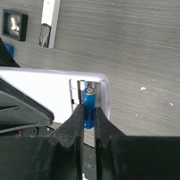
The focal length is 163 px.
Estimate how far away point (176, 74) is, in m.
0.31
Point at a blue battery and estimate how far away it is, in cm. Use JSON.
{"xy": [89, 106], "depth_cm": 13.4}
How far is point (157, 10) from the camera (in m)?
0.30
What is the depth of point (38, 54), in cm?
43.7
